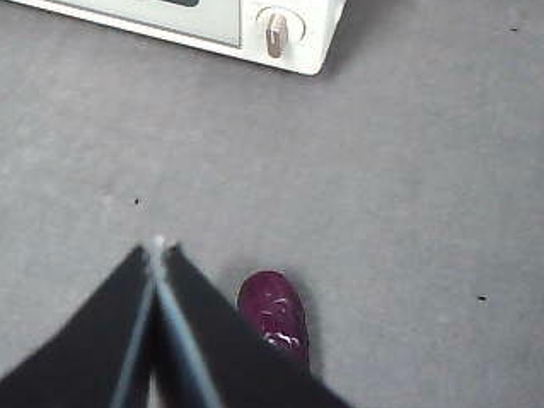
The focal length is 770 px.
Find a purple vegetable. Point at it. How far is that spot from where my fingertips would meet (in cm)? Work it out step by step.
Where the fingertips would meet: at (161, 262), depth ≈ 13.4 cm
Purple vegetable: at (268, 303), depth ≈ 48.5 cm
Forward = object depth − fingertip depth = 48.5 − 13.4 = 35.1 cm
Right of the fingertips ≈ 6.7 cm
Down from the fingertips ≈ 9.4 cm
Distance = √(forward² + right² + down²) = √(35.1² + 6.7² + 9.4²) = 36.9 cm
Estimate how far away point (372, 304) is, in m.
0.523
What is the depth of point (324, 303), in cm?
52.6
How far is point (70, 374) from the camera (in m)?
0.085
